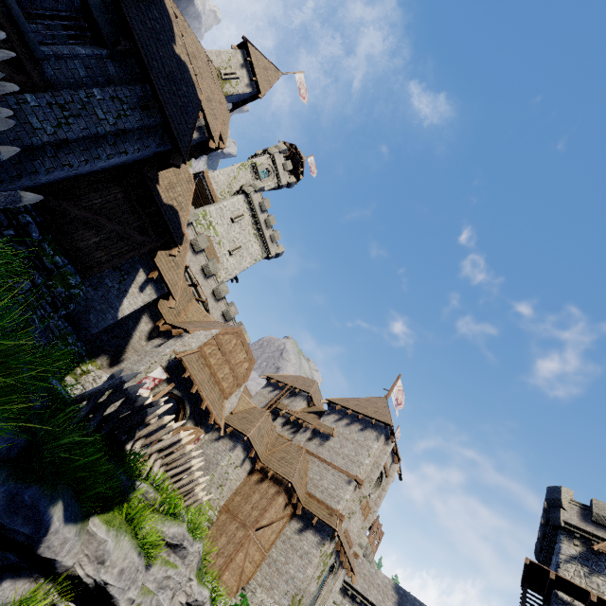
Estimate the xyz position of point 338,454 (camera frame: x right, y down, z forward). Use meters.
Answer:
(2.96, 12.61, 25.30)

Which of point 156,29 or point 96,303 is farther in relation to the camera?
point 96,303

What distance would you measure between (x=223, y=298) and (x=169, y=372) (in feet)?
65.2

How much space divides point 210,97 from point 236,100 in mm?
12078

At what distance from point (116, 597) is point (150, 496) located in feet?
8.06

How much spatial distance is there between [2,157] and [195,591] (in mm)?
12896

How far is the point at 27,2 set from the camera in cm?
698

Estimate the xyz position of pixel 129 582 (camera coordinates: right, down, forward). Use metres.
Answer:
(-4.39, 7.07, 7.66)

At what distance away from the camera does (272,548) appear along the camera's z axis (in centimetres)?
2059

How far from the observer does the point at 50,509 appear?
17.3 feet

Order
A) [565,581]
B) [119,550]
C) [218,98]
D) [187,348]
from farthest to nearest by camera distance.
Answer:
[565,581]
[218,98]
[187,348]
[119,550]

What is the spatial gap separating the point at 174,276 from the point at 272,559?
19.4 metres

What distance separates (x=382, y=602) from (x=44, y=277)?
125ft

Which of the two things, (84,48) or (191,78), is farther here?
(191,78)

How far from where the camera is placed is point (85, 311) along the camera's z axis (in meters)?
13.4

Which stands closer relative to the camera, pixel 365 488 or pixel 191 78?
pixel 191 78

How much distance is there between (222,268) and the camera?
41.9 m

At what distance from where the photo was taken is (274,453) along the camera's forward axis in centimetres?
2389

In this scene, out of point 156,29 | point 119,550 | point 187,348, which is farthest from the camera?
point 187,348

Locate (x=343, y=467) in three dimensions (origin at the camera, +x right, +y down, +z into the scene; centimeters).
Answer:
(322, 1313, 2422)

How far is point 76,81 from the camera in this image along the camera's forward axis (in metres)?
7.62

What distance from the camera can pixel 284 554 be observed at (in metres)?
20.1

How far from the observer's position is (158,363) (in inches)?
637
